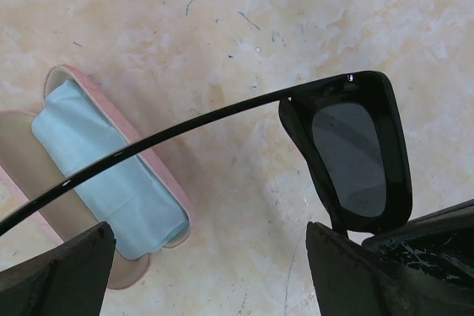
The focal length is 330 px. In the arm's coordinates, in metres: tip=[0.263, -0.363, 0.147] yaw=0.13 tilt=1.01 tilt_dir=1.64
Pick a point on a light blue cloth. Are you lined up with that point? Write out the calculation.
Light blue cloth: at (126, 196)
Where the gripper would land if it went straight down: (197, 233)
Gap right in the image ≈ -0.057 m
Gap up in the image ≈ 0.029 m
Image right, in the arm's axes = (cos(yaw), sin(yaw)) = (cos(0.13), sin(0.13)) = (0.992, 0.130)
Image up, in the arm's axes = (-sin(yaw), cos(yaw)) = (-0.130, 0.992)
Move = gap right * image right + gap up * image up = -0.057 * (0.992, 0.130) + 0.029 * (-0.130, 0.992) = (-0.060, 0.021) m
Target = tip + move = (0.263, -0.363) + (-0.060, 0.021) = (0.203, -0.342) m
Distance to move = sqrt((-0.060)^2 + 0.021^2) = 0.064 m
Lined up (within 0.02 m)? 0.064 >= 0.02, so no
